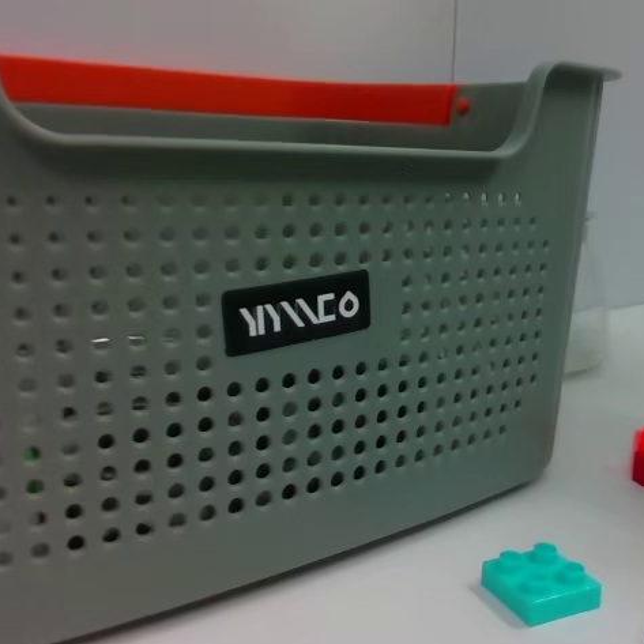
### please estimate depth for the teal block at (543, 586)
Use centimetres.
29 cm

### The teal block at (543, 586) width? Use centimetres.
3 cm

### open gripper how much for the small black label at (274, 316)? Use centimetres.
2 cm

